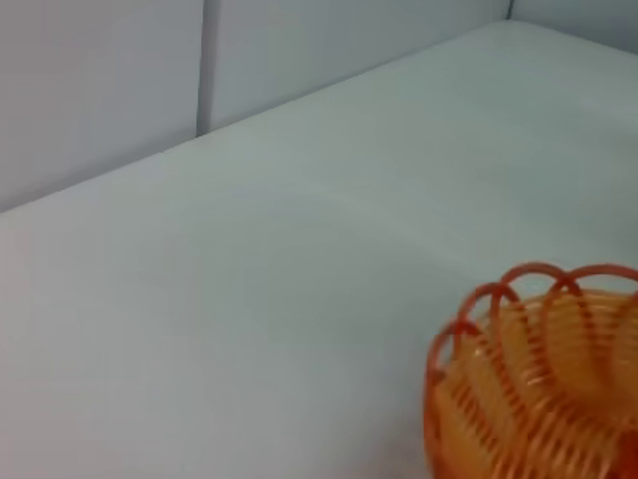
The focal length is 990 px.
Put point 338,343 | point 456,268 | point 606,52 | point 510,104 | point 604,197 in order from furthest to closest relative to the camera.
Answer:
point 606,52
point 510,104
point 604,197
point 456,268
point 338,343

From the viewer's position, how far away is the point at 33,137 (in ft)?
1.440

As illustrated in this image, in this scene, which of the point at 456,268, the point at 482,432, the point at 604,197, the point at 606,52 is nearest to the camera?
the point at 482,432

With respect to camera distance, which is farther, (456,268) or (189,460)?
(456,268)

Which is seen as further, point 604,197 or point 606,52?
point 606,52

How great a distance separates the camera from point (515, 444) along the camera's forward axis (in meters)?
0.319

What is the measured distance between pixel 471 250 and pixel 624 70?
1.154ft

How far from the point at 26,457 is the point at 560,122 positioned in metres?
0.431

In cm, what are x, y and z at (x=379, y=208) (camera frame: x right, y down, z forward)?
(3.0, -1.6, 49.5)

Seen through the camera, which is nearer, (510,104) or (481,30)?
(510,104)

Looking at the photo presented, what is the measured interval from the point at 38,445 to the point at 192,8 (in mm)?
249

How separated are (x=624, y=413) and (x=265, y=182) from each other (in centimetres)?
23.2

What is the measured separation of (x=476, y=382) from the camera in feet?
1.063

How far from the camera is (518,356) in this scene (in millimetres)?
335

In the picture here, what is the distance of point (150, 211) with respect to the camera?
1.508 feet

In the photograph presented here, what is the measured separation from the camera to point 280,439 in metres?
0.336

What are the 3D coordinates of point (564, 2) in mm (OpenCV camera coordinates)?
(200, -194, 804)

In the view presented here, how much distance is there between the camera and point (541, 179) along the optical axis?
0.554 metres

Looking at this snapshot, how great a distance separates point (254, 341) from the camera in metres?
0.383

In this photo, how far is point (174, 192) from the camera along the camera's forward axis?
481 mm

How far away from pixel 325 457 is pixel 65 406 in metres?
0.088

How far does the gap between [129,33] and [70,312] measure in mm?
145

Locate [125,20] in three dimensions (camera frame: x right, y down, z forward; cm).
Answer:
(-8.8, -10.0, 45.5)
